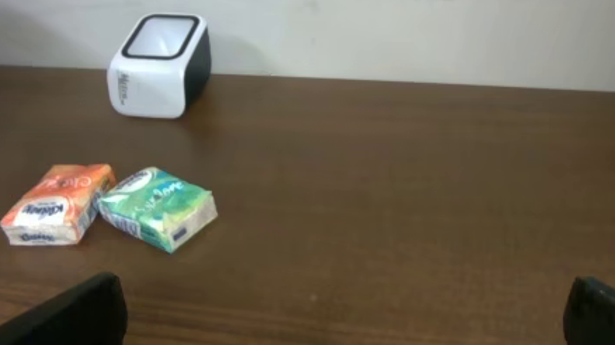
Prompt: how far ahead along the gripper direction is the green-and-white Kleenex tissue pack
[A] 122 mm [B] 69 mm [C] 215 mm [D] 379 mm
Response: C

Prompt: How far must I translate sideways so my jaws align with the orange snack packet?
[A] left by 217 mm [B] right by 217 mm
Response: A

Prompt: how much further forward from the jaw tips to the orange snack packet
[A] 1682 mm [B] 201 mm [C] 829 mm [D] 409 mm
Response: B

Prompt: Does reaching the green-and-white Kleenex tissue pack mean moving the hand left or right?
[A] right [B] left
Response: B

